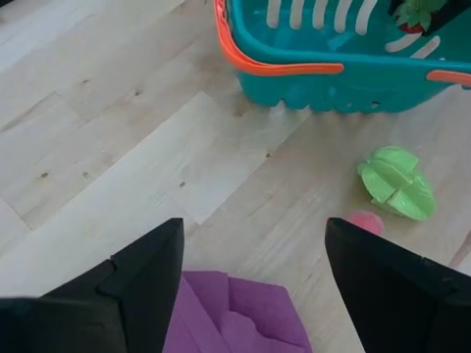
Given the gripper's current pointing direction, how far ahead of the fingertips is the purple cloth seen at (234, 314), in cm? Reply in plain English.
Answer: The remaining forward travel before the fingers are even with the purple cloth seen at (234, 314) is 5.8 cm.
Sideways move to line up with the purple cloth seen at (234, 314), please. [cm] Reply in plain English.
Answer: With respect to the gripper tips, the lateral displacement of the purple cloth seen at (234, 314) is 0.7 cm to the left.
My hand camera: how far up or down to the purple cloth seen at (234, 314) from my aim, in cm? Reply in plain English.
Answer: The up/down offset of the purple cloth seen at (234, 314) from the tool axis, in the gripper frame, is 8.9 cm down.
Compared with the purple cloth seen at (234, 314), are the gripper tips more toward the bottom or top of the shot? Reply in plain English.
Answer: The gripper tips are closer to the top edge than the purple cloth seen at (234, 314).
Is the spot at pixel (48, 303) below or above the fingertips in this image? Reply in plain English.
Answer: The spot at pixel (48, 303) appears below the fingertips in the image.
